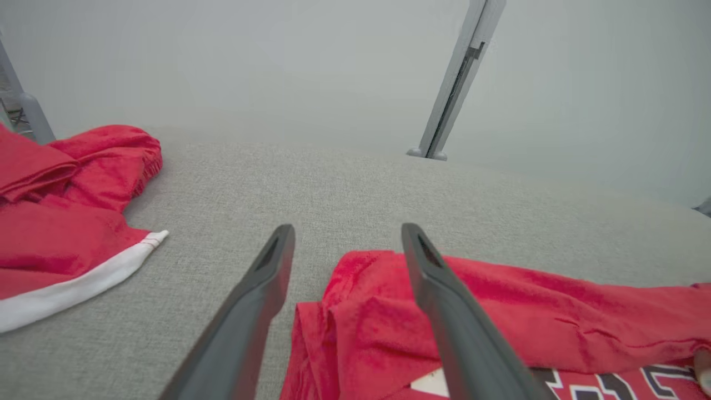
nearer the camera? point (136, 278) or point (350, 74)
Answer in a sentence. -> When point (136, 278) and point (350, 74) are compared by distance to the camera, the closer is point (136, 278).
does point (561, 138) sit closer to the lens than point (174, 245) does
Write 1 for yes and 0 for no. -> 0
Tell me the distance from the viewpoint to point (103, 179). I need it in centimetres. A rough figure will do. Answer in a sentence. -> Judging by eye, point (103, 179) is 20 cm from the camera.
Can you tell how far point (360, 158) is from the camera in centimetres? A rough figure will do. Answer in a sentence. -> In this image, the depth of point (360, 158) is roughly 36 cm.
